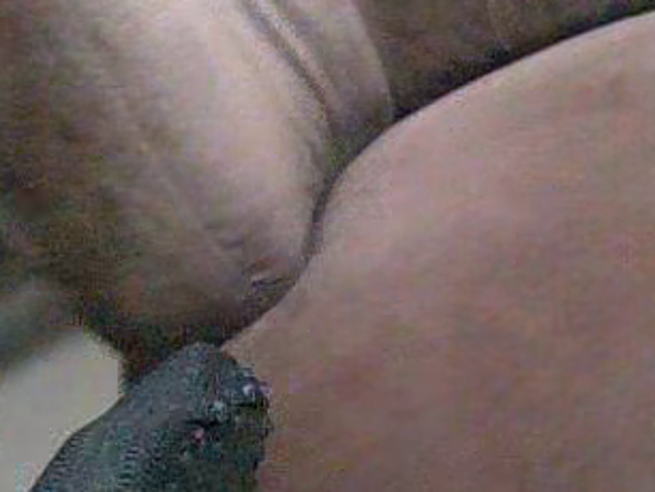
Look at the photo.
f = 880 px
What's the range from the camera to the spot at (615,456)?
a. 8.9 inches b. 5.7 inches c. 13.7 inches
c. 13.7 inches
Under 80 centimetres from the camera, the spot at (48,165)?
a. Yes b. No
a. Yes
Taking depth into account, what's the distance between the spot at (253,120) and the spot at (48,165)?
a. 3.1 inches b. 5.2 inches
b. 5.2 inches
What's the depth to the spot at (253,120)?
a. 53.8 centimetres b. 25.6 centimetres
a. 53.8 centimetres
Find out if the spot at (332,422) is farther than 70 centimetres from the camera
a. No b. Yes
a. No
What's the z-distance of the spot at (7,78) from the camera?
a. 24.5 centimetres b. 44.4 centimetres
b. 44.4 centimetres
